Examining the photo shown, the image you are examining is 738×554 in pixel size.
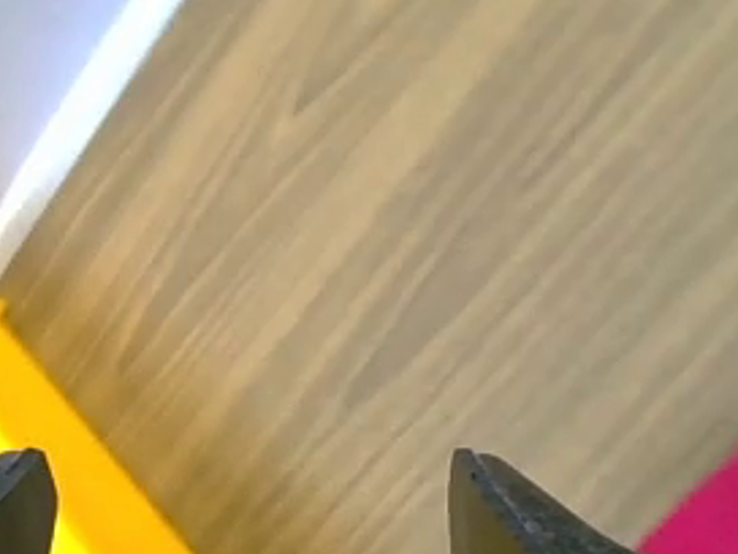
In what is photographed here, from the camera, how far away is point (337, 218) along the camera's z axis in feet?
0.969

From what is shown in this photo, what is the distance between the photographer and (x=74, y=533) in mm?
247

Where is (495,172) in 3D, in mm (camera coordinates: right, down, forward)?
(31, -26, 271)

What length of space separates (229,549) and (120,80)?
160 mm

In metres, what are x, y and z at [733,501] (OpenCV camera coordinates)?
(0.073, 0.045, 0.217)

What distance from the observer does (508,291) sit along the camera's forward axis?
26.3cm

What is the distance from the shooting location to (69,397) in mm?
343

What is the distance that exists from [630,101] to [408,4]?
7.2 centimetres

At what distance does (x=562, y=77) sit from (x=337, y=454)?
11.2 cm

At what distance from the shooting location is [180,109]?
0.336 m

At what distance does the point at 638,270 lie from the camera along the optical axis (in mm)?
246

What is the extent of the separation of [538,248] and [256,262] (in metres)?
0.088

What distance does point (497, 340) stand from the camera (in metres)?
0.263

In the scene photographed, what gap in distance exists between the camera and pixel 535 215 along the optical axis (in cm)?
26.3

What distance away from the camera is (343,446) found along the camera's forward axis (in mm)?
282

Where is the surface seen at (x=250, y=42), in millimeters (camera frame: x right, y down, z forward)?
(-36, -70, 325)
